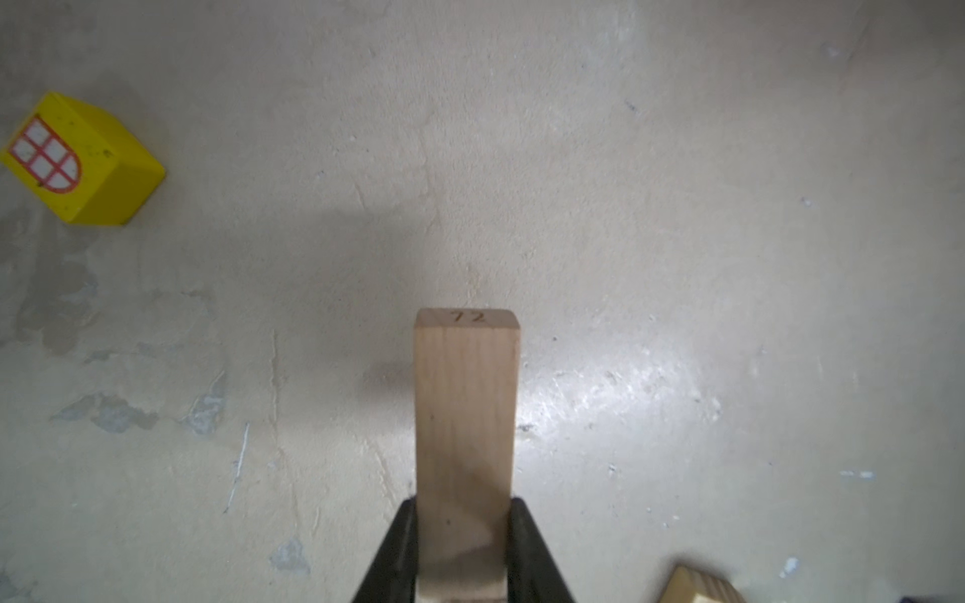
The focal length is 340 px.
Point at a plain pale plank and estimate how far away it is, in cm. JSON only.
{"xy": [467, 342], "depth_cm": 7.7}
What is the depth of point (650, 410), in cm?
14.5
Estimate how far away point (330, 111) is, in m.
0.128
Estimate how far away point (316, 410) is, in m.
0.141
